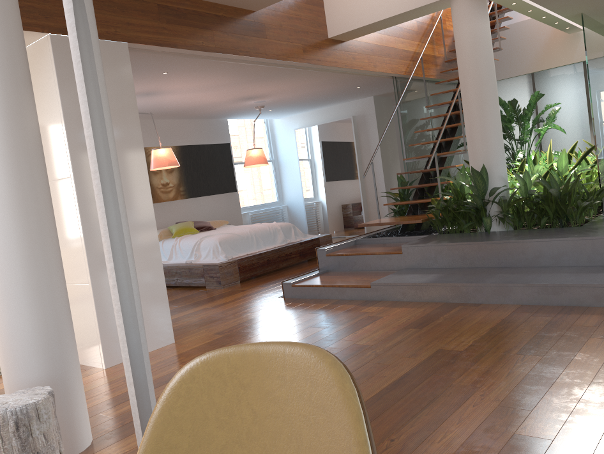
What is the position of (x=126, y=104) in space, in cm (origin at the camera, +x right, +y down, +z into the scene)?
(-128, -89, 412)

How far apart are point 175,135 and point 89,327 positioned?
549cm

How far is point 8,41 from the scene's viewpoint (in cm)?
243

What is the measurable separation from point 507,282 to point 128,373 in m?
2.87

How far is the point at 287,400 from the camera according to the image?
45.4 inches

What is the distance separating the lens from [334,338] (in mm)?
3833

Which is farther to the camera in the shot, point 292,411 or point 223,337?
point 223,337

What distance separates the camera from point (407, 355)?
329 centimetres

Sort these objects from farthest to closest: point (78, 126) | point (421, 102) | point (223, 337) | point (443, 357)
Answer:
point (421, 102), point (223, 337), point (78, 126), point (443, 357)

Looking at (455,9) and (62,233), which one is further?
(455,9)

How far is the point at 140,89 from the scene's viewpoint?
20.6ft

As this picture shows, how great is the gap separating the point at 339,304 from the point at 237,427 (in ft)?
12.1

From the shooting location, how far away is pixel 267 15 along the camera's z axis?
538 centimetres

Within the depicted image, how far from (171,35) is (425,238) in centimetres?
295

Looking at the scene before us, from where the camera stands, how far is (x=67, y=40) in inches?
149

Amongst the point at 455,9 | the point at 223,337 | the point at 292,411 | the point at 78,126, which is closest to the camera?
the point at 292,411

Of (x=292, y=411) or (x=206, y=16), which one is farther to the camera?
(x=206, y=16)

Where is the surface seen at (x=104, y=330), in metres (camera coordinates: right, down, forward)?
(-1.36, 0.71, 3.88)

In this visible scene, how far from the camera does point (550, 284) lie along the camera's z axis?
388cm

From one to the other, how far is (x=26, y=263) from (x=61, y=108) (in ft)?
5.43

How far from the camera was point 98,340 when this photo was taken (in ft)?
12.7

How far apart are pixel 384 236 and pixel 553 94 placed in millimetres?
4511

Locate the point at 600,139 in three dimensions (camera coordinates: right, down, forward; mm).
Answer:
(2898, -846, 5522)
